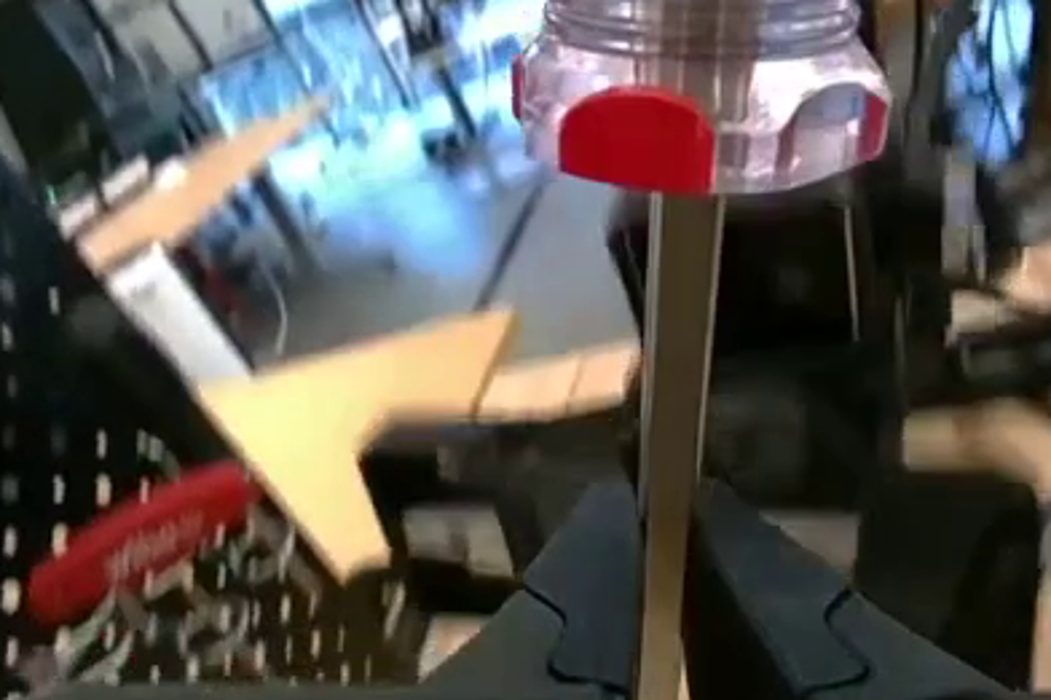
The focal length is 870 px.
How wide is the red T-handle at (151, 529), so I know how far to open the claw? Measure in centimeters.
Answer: 2.5 cm
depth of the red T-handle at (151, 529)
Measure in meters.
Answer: 0.280 m
